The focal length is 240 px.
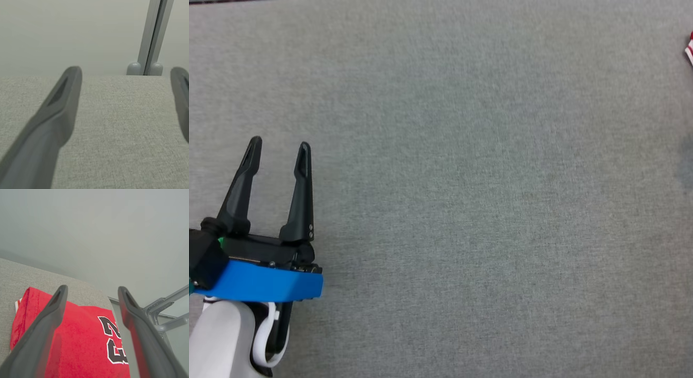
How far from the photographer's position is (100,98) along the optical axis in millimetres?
304

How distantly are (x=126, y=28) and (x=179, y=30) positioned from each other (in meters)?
0.157

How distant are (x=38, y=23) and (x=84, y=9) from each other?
0.115 m

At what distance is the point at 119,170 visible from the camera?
212 millimetres

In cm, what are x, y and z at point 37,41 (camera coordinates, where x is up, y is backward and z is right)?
(13.6, -60.4, -14.3)

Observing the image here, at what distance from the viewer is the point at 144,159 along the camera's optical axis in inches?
8.71

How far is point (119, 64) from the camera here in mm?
665

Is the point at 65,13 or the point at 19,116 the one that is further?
the point at 65,13

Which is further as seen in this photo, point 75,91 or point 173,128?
point 173,128

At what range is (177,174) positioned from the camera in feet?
0.683

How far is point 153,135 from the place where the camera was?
24.8cm

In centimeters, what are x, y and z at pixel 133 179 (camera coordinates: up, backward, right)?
(-7.0, -20.5, 3.3)

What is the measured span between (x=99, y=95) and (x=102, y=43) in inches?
13.46

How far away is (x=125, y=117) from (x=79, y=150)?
68mm

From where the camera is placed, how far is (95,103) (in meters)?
0.293

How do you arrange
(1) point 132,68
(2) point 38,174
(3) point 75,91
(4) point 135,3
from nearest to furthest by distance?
1. (2) point 38,174
2. (3) point 75,91
3. (4) point 135,3
4. (1) point 132,68

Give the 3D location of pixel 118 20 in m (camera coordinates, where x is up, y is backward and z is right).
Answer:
(0.192, -0.587, 0.061)

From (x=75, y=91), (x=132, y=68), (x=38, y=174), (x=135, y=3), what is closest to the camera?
(x=38, y=174)

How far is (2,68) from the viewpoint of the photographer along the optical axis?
0.641m

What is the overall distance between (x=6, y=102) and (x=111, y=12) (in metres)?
0.384

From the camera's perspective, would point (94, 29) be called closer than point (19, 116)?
No

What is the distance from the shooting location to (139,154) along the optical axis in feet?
0.742

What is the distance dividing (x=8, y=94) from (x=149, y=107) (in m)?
0.171
